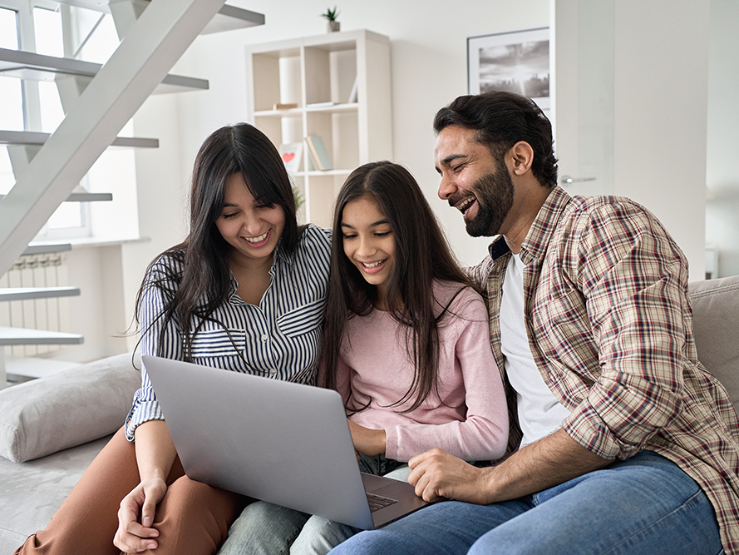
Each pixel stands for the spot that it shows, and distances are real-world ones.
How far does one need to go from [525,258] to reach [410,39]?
321 cm

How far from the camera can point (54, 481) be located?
1.58 metres

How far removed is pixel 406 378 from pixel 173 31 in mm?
1178

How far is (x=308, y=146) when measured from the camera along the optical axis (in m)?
4.39

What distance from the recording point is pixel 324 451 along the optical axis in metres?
1.01

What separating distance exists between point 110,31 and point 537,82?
2.81m

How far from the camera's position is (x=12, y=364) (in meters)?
4.05

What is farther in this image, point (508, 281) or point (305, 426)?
point (508, 281)

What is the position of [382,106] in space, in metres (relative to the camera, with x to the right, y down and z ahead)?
(0.08, -1.00, 4.32)

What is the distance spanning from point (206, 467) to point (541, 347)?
622mm

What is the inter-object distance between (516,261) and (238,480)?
693 millimetres

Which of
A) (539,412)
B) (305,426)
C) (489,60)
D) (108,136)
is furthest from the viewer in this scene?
(489,60)

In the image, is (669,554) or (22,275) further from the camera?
(22,275)

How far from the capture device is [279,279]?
1.52 metres

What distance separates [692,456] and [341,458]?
1.93ft

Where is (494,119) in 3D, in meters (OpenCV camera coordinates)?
(0.24, -0.31, 1.45)

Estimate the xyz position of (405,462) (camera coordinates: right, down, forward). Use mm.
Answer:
(68, 350, 1400)

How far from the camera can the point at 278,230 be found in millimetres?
1510

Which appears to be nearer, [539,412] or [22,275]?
[539,412]

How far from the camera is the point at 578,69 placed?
2967mm

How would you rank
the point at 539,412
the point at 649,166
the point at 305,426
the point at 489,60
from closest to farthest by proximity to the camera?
the point at 305,426 < the point at 539,412 < the point at 649,166 < the point at 489,60

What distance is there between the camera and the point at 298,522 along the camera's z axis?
126cm

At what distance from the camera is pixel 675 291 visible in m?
1.18
